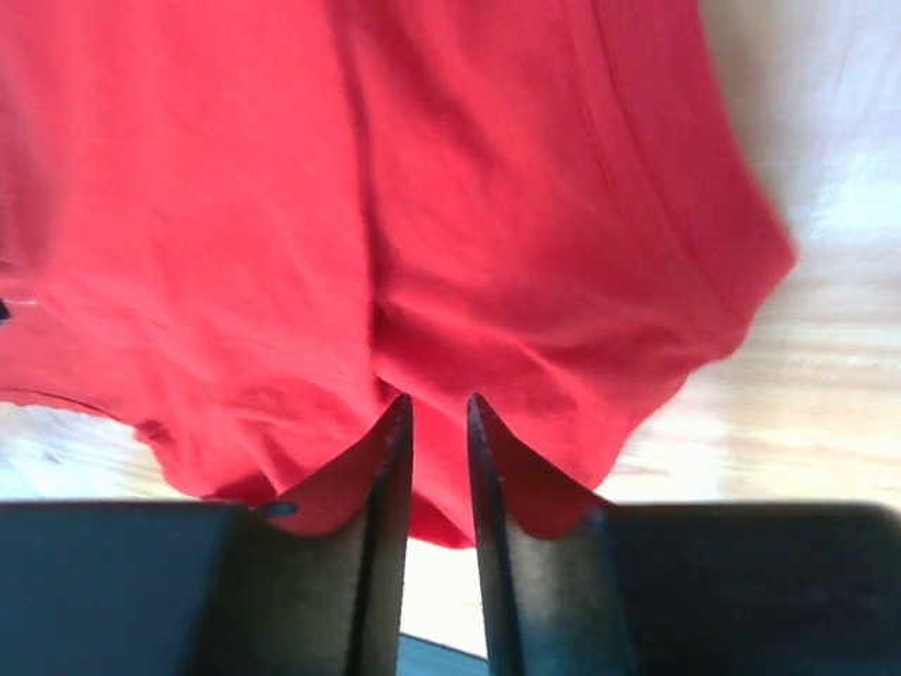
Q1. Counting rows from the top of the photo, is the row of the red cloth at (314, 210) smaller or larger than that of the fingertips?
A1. The row number is smaller for the red cloth at (314, 210).

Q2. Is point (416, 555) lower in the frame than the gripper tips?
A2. Yes.

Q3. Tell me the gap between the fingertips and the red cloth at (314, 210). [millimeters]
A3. Something like 69mm.

